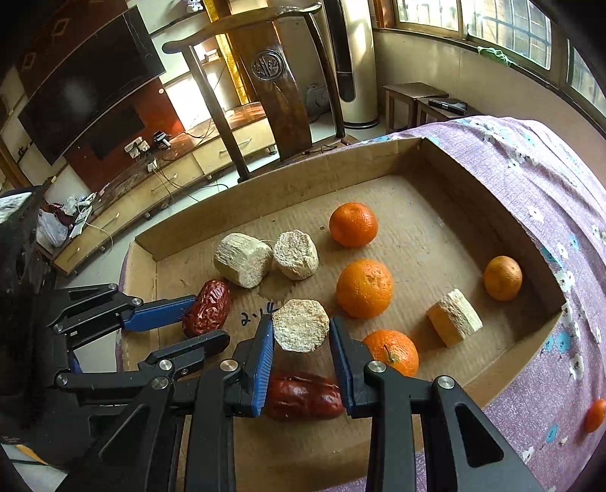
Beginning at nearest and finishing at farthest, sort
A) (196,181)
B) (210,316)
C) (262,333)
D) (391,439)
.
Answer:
(391,439) → (262,333) → (210,316) → (196,181)

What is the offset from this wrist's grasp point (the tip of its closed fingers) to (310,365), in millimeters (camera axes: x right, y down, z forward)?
(6, 28, 5)

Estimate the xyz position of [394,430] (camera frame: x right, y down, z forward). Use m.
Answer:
(0.026, 0.046, 0.046)

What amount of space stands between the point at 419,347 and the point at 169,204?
1.82m

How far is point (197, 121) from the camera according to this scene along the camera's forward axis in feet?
4.98

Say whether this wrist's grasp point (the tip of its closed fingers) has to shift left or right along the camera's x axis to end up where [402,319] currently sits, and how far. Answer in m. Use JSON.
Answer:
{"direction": "right", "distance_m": 0.066}

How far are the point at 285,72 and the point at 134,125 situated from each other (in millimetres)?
1541

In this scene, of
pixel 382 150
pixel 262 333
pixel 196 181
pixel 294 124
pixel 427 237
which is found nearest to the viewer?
pixel 262 333

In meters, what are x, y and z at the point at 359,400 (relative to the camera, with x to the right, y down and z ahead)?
(0.019, 0.045, 0.064)

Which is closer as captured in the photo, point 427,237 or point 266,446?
point 266,446

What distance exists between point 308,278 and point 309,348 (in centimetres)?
6.2

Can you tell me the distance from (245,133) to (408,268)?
1.56 meters

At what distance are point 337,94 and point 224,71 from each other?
4.325 ft

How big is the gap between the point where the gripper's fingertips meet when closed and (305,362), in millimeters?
28

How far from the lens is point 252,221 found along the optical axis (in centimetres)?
20.5

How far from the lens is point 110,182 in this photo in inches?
56.56

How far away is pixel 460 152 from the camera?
213 millimetres

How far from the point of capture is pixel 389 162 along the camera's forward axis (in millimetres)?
200

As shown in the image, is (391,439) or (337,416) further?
(337,416)

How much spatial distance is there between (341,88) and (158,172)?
4.774 feet

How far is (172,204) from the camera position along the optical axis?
1.53m

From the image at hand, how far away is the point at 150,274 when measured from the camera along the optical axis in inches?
7.14

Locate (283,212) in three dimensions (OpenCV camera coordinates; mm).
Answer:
(-15, -44, 205)

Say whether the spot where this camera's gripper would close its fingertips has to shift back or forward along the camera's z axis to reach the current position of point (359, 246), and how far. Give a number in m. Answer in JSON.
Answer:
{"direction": "forward", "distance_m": 0.032}

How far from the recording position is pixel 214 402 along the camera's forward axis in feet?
0.19

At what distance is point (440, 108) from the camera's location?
0.83m
